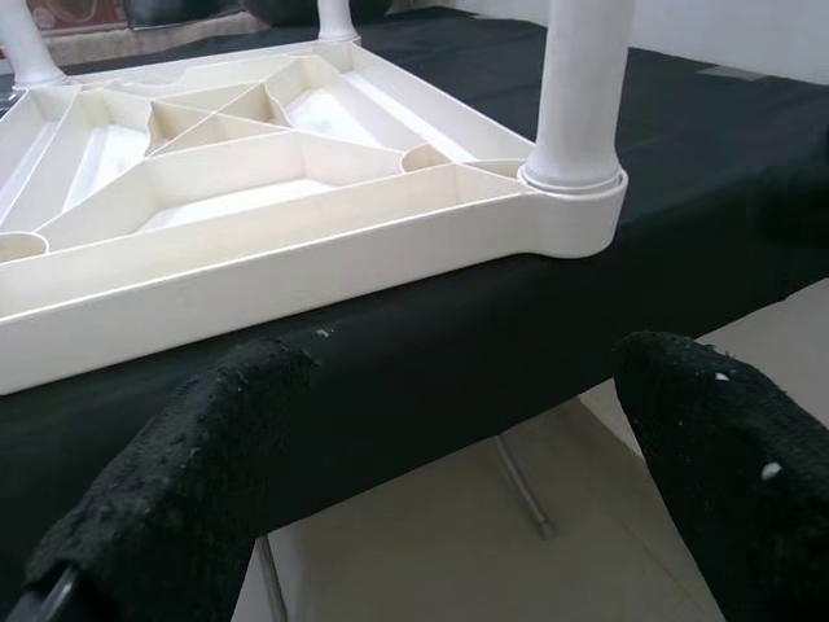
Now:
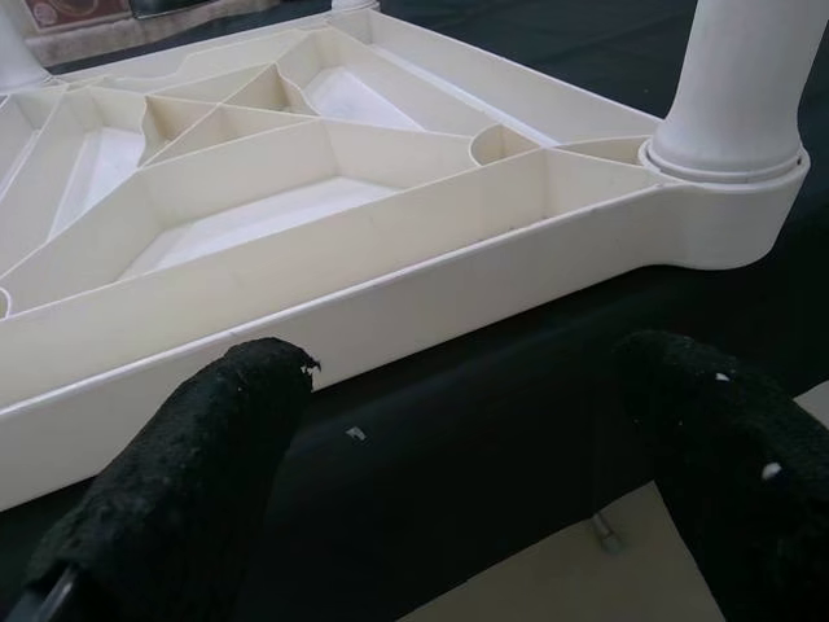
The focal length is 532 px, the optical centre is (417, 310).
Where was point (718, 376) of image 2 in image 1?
on the gripper
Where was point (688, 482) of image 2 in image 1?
on the gripper
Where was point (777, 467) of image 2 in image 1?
on the gripper
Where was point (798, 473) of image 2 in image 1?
on the gripper
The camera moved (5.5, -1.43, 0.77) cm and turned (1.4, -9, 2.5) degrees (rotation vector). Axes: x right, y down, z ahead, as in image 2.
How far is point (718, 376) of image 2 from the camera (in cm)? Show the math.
In image 1: it moves with the camera, so can't triangulate
Depth by eye ≈ 7.6 cm
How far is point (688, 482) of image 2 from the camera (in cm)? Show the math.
In image 1: it moves with the camera, so can't triangulate
Depth by eye ≈ 7.7 cm
